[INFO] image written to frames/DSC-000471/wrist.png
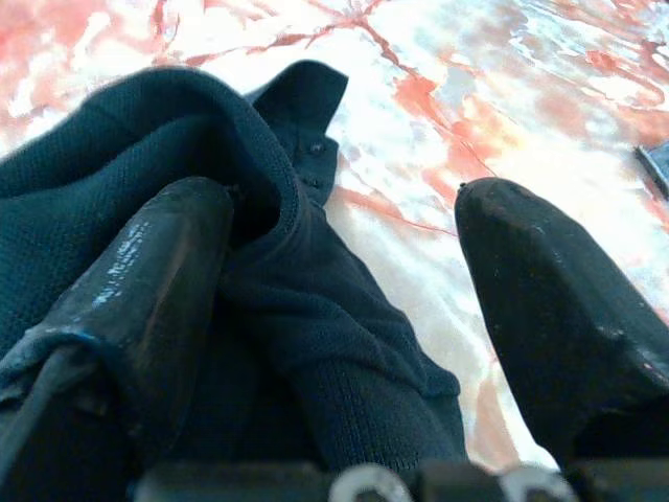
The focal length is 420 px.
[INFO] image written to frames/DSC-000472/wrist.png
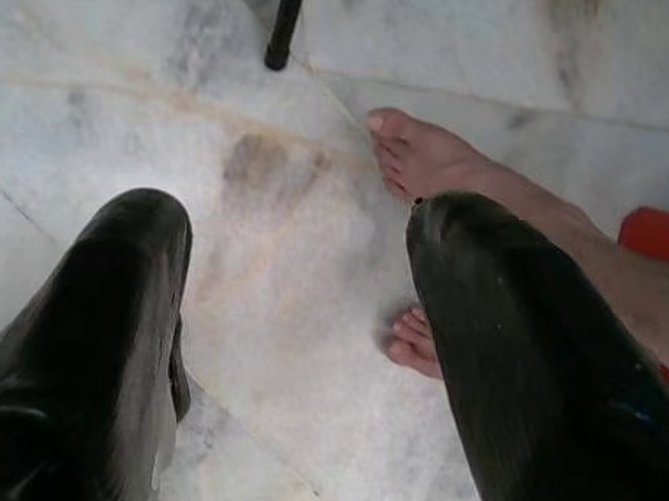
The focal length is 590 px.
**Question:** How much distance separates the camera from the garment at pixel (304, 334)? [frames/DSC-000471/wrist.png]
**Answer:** approximately 98 millimeters

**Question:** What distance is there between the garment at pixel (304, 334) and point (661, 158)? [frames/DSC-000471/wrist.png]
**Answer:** approximately 421 millimeters

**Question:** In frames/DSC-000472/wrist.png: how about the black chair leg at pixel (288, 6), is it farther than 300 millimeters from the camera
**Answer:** yes

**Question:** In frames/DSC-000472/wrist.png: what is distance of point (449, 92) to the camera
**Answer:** approximately 701 millimeters

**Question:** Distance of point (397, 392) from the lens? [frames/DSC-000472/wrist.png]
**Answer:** approximately 676 millimeters

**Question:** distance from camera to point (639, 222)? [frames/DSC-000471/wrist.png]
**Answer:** approximately 346 millimeters

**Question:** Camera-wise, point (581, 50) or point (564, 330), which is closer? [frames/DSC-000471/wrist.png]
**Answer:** point (564, 330)

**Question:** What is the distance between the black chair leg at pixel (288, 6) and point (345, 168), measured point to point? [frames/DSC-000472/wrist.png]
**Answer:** approximately 177 millimeters

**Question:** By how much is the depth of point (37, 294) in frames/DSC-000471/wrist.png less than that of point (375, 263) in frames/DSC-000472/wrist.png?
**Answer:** 597 millimeters

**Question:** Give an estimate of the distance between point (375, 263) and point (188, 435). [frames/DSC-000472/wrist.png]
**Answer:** approximately 283 millimeters

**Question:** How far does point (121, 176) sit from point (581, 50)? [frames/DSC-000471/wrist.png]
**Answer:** approximately 572 millimeters

